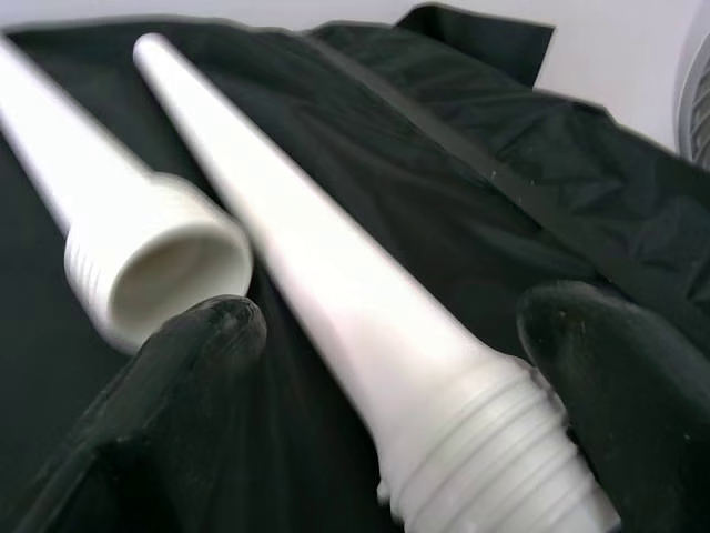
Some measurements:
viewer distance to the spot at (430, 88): 29cm.
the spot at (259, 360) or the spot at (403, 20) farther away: The spot at (403, 20).
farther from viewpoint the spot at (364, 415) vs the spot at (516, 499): The spot at (364, 415).
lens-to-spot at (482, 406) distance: 10cm.
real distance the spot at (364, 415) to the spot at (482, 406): 3cm.
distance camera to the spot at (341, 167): 21cm.
